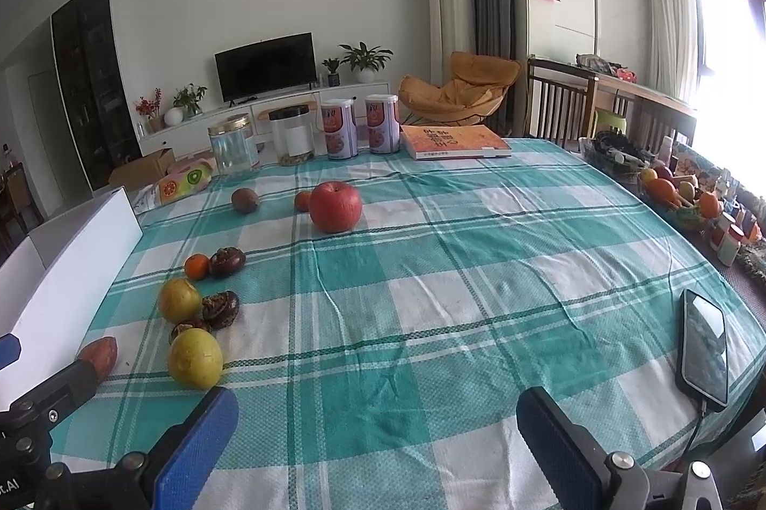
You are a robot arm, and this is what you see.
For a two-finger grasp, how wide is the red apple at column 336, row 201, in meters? 0.06 m
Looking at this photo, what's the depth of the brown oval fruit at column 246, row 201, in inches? 18 in
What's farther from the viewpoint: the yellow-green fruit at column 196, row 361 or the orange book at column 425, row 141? the orange book
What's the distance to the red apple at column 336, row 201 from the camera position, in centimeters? 38 cm
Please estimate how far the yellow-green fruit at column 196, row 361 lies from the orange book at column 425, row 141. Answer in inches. 23 in
